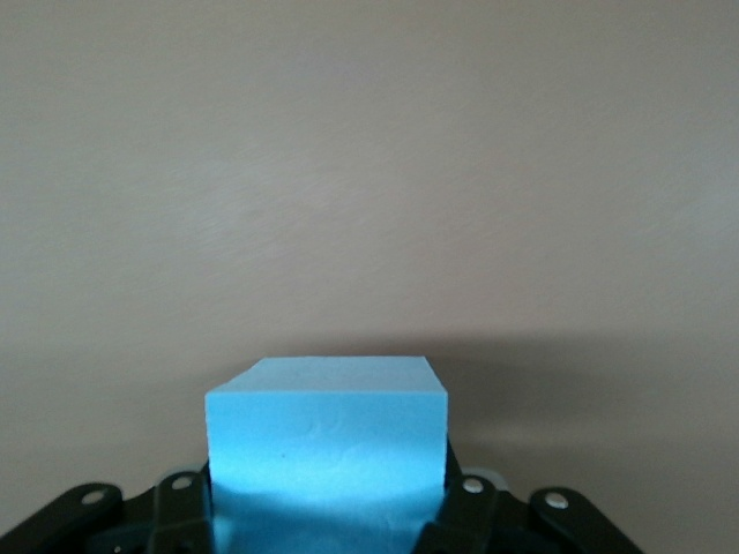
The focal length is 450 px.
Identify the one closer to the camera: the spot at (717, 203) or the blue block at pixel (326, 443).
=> blue block at pixel (326, 443)
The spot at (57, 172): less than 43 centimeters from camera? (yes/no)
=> Yes
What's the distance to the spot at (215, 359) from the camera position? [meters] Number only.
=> 0.177
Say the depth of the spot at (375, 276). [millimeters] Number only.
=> 175
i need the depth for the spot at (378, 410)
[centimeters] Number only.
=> 11.2
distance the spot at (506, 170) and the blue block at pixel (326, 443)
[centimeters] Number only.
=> 12.4
